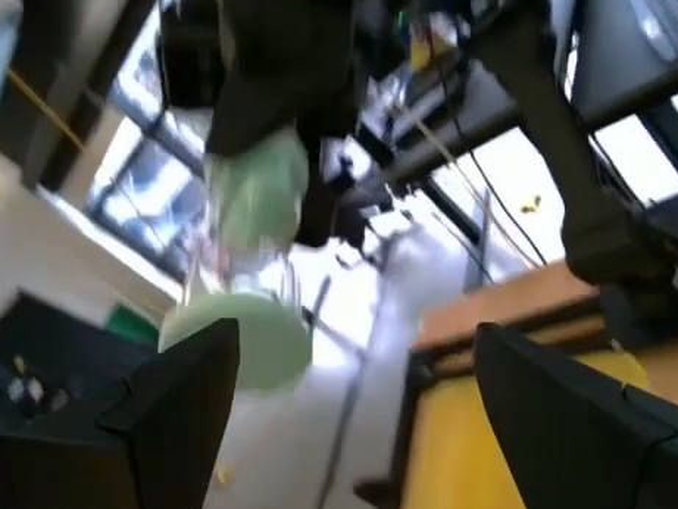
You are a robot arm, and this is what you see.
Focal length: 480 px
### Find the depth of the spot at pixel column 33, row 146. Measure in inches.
approximately 162.0 inches

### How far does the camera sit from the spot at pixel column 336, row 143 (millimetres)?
approximately 262 millimetres

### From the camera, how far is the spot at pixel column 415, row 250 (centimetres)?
approximately 288.4 centimetres

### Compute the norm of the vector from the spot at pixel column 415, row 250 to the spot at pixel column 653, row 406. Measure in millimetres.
approximately 2845 millimetres

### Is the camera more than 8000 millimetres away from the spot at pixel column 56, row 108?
nope

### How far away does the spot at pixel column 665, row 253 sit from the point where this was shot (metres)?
approximately 0.492 metres

